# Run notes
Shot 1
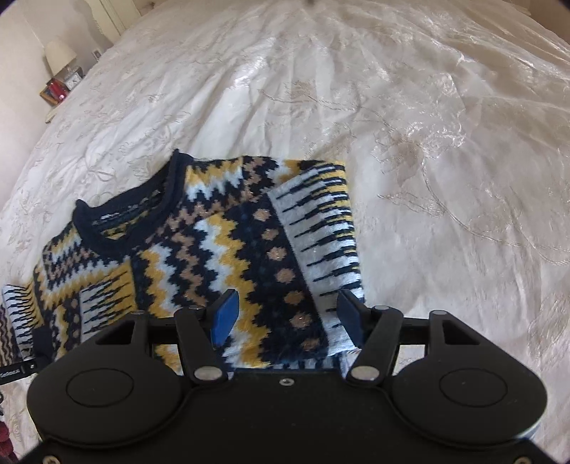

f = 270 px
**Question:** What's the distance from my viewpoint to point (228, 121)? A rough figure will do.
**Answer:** About 28 centimetres

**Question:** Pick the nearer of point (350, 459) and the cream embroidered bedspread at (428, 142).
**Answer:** Point (350, 459)

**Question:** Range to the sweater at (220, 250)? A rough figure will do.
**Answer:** About 20 centimetres

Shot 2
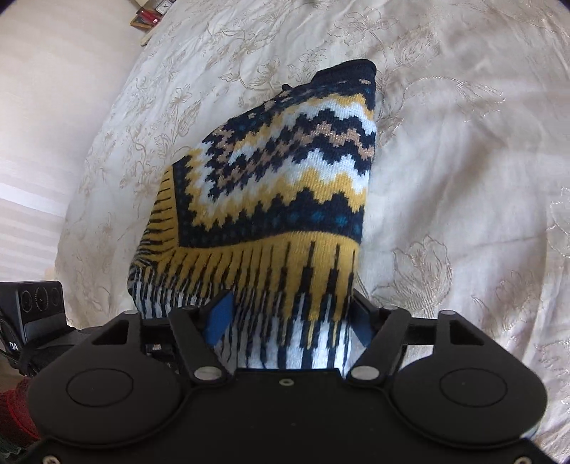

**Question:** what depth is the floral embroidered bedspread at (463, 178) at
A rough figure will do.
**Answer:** About 15 centimetres

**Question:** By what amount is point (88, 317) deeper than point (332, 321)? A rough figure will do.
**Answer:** About 31 centimetres

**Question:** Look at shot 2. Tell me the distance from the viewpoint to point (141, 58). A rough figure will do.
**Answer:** About 68 centimetres

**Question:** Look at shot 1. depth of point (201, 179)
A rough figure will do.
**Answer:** About 24 centimetres

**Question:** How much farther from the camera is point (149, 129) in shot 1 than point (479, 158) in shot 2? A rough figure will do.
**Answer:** 19 centimetres

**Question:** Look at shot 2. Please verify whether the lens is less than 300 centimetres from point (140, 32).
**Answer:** Yes

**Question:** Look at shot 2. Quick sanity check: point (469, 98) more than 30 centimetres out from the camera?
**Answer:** No

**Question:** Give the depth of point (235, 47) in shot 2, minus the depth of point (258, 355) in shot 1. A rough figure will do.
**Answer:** 19 centimetres

